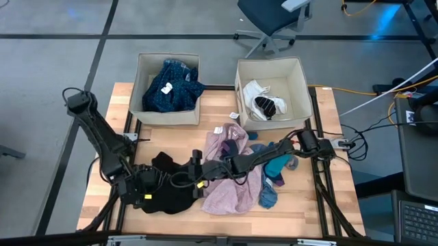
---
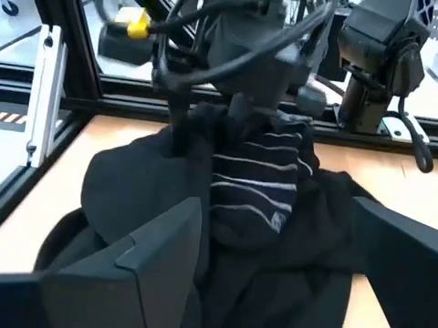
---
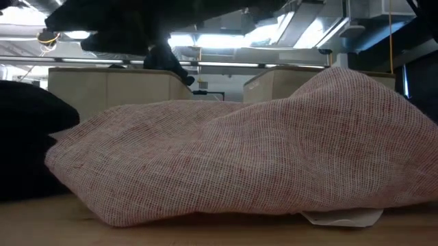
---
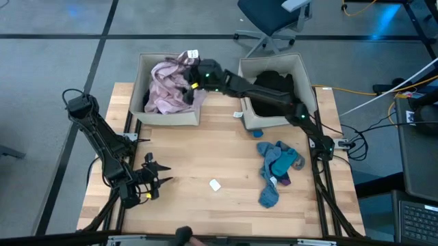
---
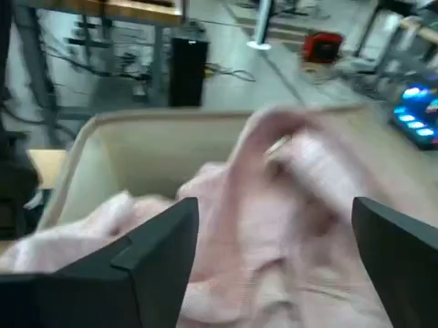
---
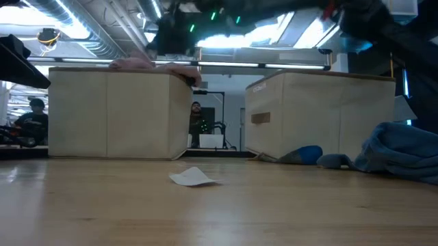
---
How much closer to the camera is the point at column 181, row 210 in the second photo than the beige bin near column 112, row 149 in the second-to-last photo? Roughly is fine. 22 cm.
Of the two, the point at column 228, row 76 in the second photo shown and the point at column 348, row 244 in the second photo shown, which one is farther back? The point at column 348, row 244 in the second photo shown.
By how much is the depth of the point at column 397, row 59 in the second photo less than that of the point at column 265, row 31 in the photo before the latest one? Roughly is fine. 297 cm.
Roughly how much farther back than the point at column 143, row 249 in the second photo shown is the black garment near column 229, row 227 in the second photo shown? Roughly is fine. 14 cm.
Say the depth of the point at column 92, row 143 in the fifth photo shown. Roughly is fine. 29 cm.
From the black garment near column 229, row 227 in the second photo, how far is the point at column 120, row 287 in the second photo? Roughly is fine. 16 cm.
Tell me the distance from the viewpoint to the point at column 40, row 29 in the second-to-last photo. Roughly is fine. 144 cm.
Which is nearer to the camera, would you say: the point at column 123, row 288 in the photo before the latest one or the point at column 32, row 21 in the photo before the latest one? The point at column 123, row 288 in the photo before the latest one.
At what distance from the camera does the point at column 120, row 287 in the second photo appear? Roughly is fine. 5 cm.
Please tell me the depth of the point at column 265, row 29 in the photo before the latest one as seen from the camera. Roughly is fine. 324 cm.
